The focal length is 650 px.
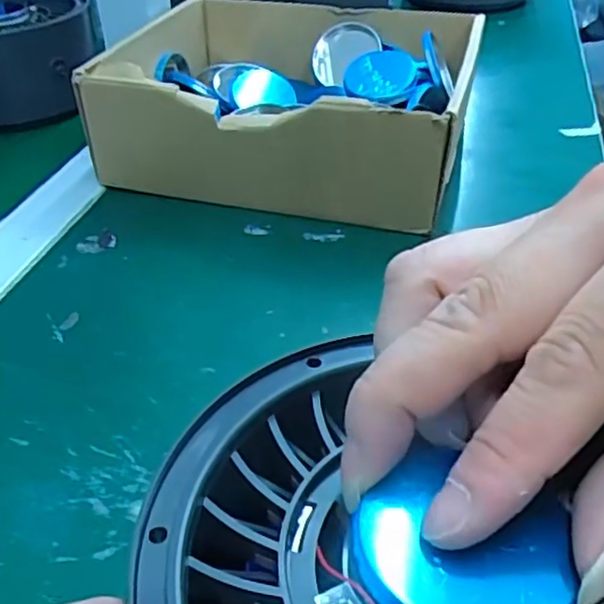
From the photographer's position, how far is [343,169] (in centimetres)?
34.1

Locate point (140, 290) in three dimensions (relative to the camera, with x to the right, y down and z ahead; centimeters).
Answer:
(-8.0, -0.6, 31.9)

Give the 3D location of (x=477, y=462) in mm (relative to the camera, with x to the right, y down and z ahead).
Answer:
(35, 33, 133)

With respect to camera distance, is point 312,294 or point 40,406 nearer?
point 40,406

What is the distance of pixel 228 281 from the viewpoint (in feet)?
1.073

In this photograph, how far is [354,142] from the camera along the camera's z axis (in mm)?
331

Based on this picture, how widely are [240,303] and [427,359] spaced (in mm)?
179

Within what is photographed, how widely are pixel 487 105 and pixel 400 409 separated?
41.5cm

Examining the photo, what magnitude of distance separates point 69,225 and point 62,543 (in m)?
0.205

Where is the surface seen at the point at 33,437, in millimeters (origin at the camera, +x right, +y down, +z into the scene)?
(-105, 53, 248)

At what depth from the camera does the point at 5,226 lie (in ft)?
1.195

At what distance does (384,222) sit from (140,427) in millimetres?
179

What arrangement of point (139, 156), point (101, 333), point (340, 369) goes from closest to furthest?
point (340, 369)
point (101, 333)
point (139, 156)

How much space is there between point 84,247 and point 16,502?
0.164 metres

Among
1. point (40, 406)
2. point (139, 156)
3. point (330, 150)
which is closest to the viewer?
point (40, 406)

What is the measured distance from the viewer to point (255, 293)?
320 millimetres

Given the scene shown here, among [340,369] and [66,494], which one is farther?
[66,494]

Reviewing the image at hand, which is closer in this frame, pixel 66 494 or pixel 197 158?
pixel 66 494

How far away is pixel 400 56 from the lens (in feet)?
1.443

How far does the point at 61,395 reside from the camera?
10.47 inches

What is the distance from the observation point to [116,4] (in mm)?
449

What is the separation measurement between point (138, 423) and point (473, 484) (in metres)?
0.157

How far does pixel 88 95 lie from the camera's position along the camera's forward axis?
36.4 centimetres
